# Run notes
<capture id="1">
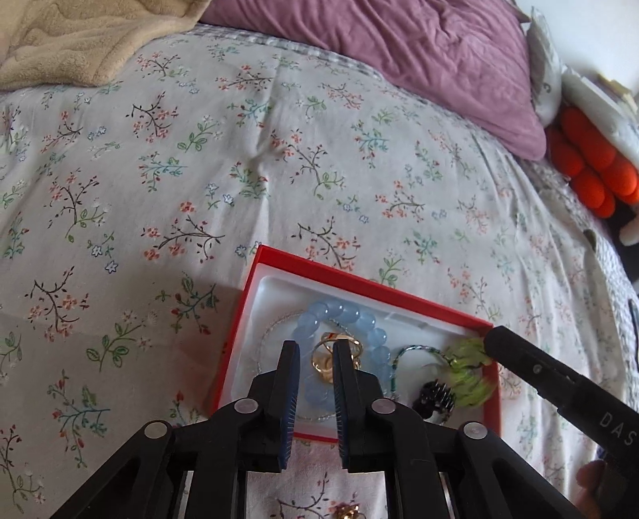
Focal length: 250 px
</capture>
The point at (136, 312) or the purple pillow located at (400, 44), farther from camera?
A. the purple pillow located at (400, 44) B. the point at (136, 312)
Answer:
A
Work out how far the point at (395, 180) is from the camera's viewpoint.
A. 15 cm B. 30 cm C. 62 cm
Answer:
B
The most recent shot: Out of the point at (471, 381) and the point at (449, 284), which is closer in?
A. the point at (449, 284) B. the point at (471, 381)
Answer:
B
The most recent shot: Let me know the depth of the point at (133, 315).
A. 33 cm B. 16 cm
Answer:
B
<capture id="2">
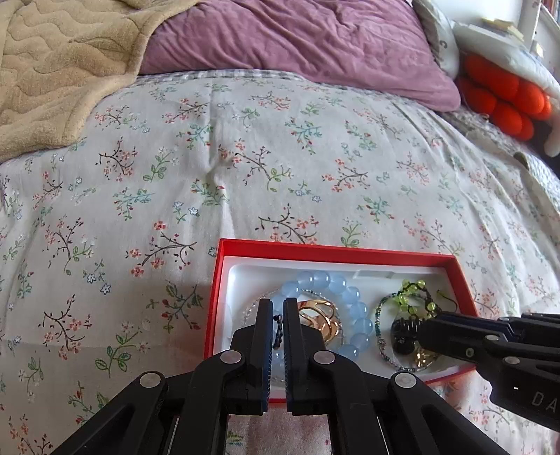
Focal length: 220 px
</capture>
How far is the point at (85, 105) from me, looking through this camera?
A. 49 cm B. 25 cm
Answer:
B
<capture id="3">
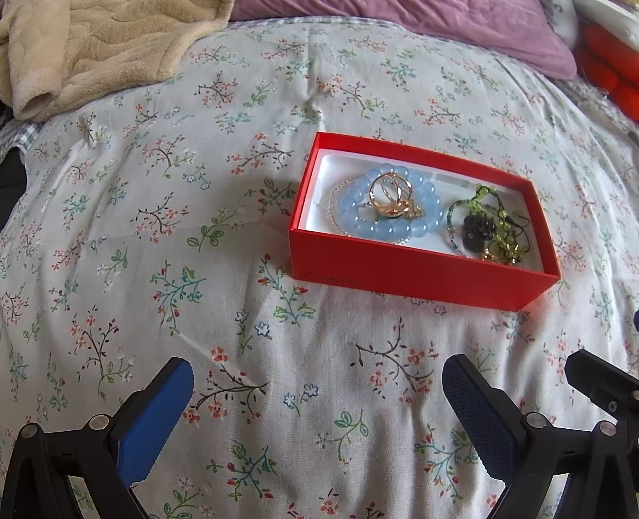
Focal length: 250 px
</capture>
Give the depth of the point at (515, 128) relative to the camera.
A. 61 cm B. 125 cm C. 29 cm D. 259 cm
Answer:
C
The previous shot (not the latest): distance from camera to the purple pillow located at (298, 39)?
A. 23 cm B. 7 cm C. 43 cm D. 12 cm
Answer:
C
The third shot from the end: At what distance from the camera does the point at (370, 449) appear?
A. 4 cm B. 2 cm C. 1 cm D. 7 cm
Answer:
D
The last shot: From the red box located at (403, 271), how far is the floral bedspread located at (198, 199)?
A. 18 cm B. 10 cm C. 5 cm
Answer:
A
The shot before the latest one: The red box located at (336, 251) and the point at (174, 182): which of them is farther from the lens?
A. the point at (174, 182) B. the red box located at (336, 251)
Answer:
A
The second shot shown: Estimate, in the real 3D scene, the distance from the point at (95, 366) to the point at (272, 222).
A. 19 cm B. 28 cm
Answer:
A
